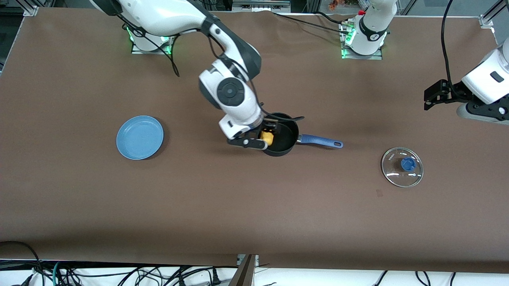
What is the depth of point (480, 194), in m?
1.043
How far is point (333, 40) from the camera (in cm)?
128.2
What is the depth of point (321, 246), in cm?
97.9
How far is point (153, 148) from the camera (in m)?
1.097
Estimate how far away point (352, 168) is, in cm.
107.2
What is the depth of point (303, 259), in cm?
96.3
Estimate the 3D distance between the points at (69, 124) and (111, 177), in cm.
33.1
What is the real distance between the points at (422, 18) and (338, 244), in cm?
120.7
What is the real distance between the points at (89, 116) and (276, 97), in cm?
83.6
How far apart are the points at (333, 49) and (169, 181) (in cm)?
97.4
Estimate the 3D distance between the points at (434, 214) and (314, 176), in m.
0.481
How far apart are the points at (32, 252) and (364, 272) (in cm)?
124.0
